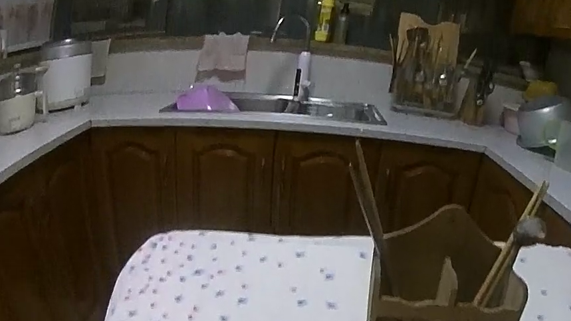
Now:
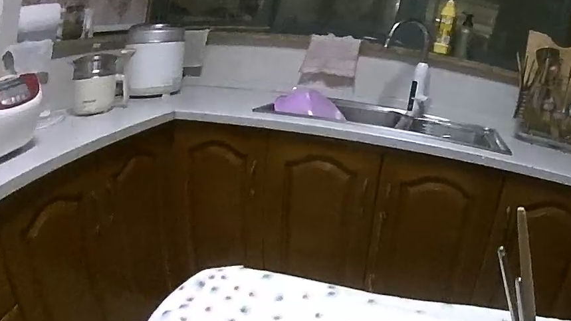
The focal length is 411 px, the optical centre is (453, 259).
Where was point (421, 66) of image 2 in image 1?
[304, 55]
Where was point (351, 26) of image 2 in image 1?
[239, 20]
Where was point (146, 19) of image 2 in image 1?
[51, 33]
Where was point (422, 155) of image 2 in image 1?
[309, 133]
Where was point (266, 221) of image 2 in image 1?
[179, 209]
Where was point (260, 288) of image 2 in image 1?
[199, 242]
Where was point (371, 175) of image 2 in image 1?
[267, 155]
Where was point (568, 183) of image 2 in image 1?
[438, 144]
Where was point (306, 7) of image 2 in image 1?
[197, 5]
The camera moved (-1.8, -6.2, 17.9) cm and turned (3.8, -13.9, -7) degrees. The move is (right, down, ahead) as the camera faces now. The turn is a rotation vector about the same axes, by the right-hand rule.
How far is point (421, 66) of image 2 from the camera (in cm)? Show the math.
Same point in image 1: (304, 55)
Lens distortion: too large to triangulate
Estimated depth ≈ 139.0 cm
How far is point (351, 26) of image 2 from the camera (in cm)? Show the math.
Same point in image 1: (239, 20)
Lens distortion: too large to triangulate
Estimated depth ≈ 155.7 cm
